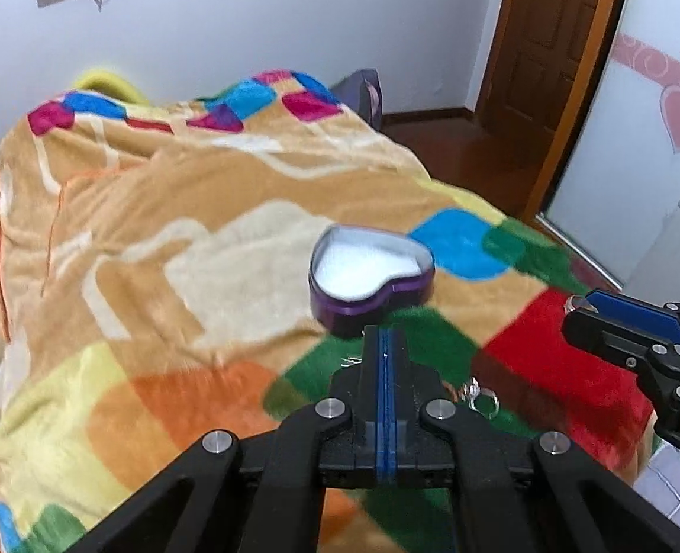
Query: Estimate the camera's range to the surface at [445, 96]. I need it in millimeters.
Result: Its depth is about 1958 millimeters.
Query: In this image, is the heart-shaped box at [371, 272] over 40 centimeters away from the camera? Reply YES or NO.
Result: NO.
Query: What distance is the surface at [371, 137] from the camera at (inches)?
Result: About 27.3 inches from the camera.
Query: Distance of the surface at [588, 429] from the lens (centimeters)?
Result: The surface at [588, 429] sits about 20.2 centimeters away.
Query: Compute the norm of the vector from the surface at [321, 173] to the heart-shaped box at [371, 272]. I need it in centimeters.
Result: 18.4 centimeters
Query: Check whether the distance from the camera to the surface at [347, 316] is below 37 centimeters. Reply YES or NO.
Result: YES.
